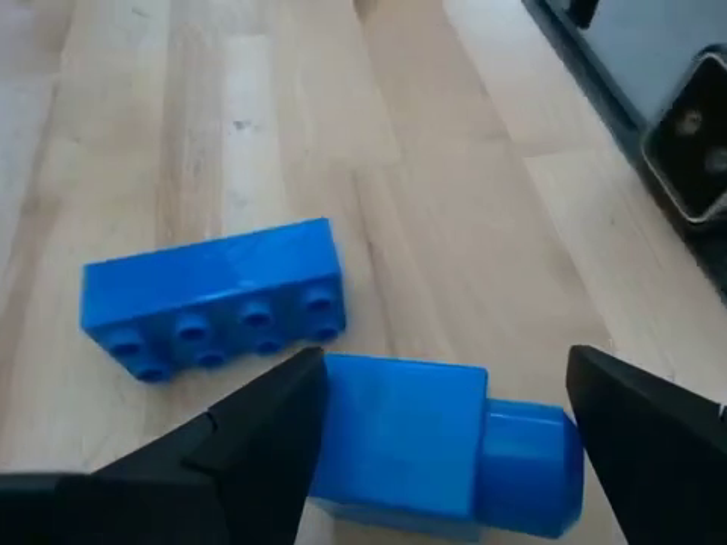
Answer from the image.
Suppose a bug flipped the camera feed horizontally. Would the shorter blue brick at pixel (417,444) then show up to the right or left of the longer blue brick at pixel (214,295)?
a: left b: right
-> a
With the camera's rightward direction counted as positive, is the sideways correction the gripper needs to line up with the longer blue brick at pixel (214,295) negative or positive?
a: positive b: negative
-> b
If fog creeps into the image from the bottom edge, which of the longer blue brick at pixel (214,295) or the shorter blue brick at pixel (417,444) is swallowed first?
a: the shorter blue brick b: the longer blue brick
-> a
